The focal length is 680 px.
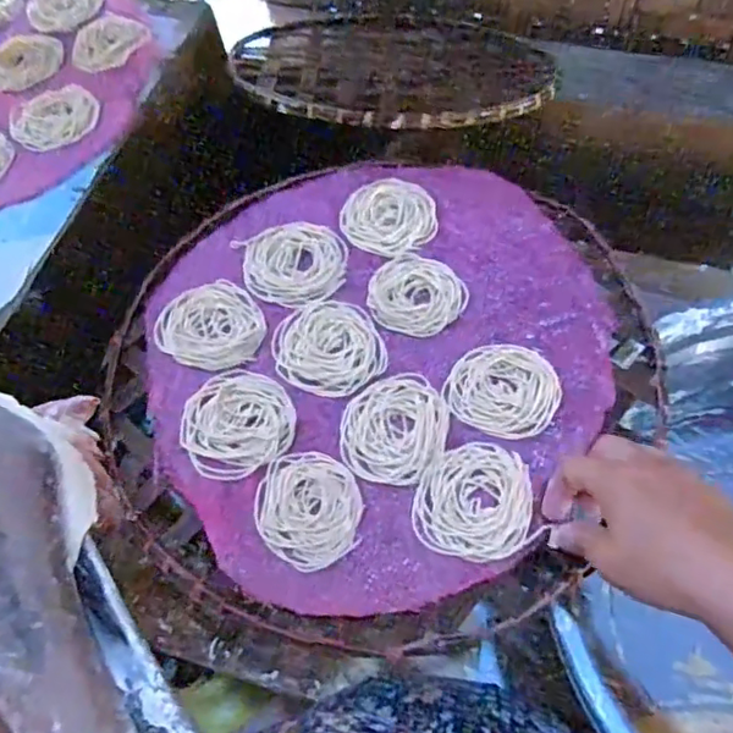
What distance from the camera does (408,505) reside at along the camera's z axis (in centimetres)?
42.9

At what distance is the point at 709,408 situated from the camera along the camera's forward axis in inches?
24.74

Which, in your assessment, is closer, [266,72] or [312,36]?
[266,72]

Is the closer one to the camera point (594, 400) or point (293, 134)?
point (594, 400)

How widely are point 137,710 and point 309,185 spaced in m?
0.447

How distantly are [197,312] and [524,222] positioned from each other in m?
0.264

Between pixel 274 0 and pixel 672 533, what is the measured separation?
846mm

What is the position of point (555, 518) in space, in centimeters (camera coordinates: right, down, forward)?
(11.4, 9.2, 41.0)

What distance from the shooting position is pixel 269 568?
41.2 cm

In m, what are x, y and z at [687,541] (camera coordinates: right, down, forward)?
(0.156, 0.085, 0.329)

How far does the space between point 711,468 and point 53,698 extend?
0.610 meters

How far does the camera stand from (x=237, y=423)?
1.518 ft

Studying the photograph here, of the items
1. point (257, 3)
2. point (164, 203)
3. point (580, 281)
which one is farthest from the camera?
point (257, 3)

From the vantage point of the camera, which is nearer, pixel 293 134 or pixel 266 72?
pixel 293 134

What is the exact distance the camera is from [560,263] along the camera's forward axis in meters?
0.514

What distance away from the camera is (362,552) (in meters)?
0.416

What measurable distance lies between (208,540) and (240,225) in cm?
26.0

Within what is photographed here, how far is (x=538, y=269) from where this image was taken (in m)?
0.513

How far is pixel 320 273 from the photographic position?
524 mm

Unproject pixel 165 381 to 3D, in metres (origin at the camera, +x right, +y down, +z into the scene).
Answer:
(-0.144, 0.011, 0.486)

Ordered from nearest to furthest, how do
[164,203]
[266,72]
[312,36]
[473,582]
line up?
[473,582]
[164,203]
[266,72]
[312,36]

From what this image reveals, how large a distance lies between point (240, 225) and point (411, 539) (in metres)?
0.292

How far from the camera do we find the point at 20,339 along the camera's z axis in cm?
48.6
